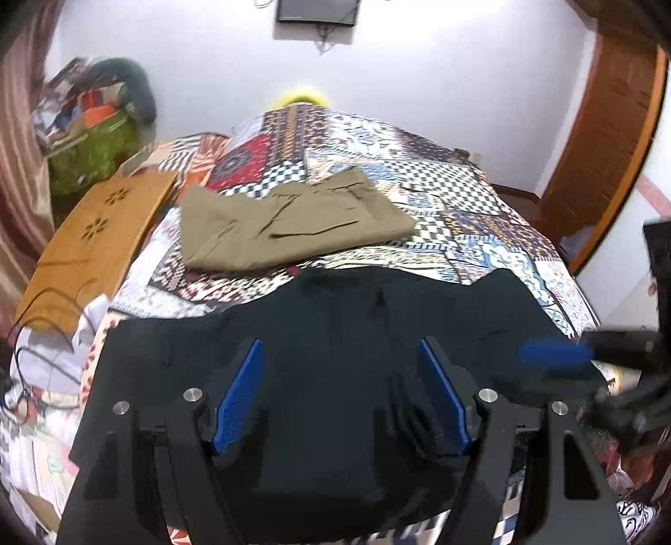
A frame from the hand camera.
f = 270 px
the patchwork bed at <470, 228> depth estimate = 17 inches
the surface at <489, 131> camera range = 58 inches
camera-to-surface at <159, 364> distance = 8 inches
measured depth of the surface at <490, 314> = 10 inches
measured distance the patchwork bed at <470, 228> to the surface at <490, 314> = 9 inches
the surface at <347, 216> → the surface at <159, 364> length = 11 inches
farther target (the surface at <357, 307>, the surface at <347, 216>) = The surface at <347, 216>
